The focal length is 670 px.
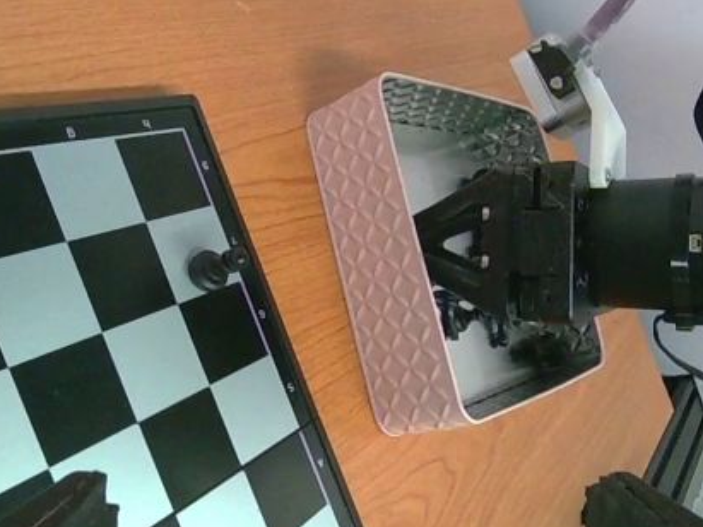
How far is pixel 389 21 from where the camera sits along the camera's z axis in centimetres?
42.9

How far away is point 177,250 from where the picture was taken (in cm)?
24.5

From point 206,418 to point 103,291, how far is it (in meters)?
0.057

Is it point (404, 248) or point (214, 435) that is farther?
point (404, 248)

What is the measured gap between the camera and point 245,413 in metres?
0.248

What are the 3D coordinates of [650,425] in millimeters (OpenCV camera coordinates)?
(258, 139, 575)

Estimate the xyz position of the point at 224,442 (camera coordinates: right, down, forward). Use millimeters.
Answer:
(-45, 64, 238)

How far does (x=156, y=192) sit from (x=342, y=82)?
0.541 ft

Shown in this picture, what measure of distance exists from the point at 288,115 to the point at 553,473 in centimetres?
28.4

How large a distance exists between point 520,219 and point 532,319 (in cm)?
4.1

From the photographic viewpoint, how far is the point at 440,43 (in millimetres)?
473

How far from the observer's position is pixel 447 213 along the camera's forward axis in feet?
1.027

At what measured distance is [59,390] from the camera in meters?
0.199

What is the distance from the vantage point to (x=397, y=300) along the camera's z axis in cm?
30.9

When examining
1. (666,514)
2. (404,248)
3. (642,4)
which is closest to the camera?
(666,514)

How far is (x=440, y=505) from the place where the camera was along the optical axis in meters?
0.342

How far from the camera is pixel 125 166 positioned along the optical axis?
0.780 ft

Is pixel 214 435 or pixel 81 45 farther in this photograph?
pixel 81 45

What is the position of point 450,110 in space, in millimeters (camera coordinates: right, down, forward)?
(59, -91, 401)

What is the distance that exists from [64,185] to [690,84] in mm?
570

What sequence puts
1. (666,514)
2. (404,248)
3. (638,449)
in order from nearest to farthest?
(666,514) < (404,248) < (638,449)

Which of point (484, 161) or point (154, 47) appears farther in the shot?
point (484, 161)

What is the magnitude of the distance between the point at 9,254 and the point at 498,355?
0.972 feet
